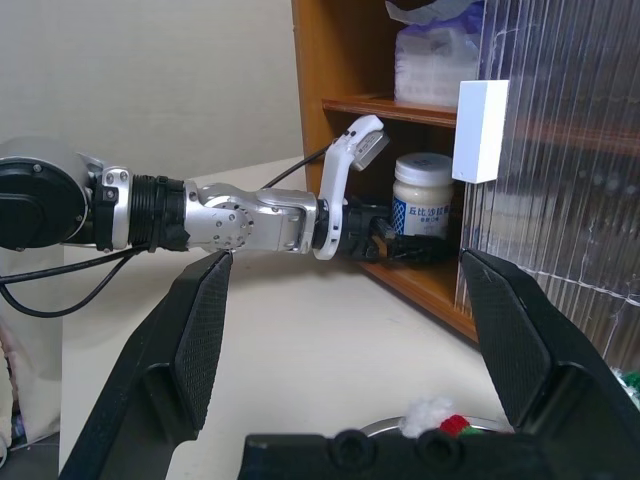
Could you check if the surface at (37, 166) is closer to the camera than 5.3 inches?
No.
Could you check if the surface at (182, 406) is closer to the camera than 1 inch?
No.
Could you check if the surface at (404, 351) is closer to the camera than 24 inches?
Yes.
Could you check if the surface at (401, 189) is closer to the camera than 7.6 inches?
No.
